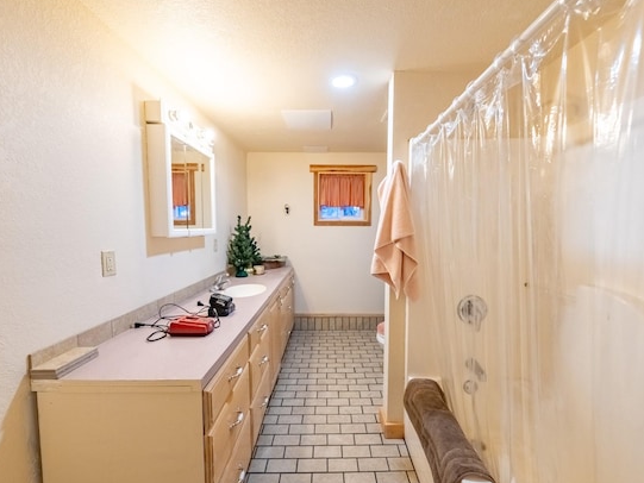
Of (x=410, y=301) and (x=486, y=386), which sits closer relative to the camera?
(x=486, y=386)

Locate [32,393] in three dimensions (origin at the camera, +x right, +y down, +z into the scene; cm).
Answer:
(-96, 50, 107)

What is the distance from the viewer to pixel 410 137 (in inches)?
77.2

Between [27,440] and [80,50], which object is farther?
[80,50]

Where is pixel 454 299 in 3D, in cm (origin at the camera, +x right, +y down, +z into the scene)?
(63, 28, 150)

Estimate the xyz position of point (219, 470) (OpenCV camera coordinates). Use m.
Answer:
(-0.38, 0.86, 1.19)

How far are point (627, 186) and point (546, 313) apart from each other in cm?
40

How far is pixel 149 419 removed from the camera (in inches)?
41.9

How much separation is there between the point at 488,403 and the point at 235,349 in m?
1.08

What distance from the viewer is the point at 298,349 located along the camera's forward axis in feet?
11.4

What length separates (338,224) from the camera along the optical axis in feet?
13.5

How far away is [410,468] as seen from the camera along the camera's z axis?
1.76m

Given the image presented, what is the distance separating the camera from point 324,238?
4114 mm

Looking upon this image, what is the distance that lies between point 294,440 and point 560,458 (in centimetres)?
153

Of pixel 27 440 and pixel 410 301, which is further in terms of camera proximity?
pixel 410 301

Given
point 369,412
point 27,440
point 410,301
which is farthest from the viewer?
point 369,412

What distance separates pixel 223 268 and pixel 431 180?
221 centimetres

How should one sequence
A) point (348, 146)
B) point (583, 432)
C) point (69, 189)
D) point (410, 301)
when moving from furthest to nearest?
point (348, 146) > point (410, 301) > point (69, 189) > point (583, 432)

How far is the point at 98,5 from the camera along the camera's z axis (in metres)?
1.33

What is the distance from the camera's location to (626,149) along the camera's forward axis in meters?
0.68

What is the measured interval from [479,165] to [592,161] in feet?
1.56

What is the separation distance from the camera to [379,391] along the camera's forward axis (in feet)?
8.46

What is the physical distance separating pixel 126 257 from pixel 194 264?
85cm
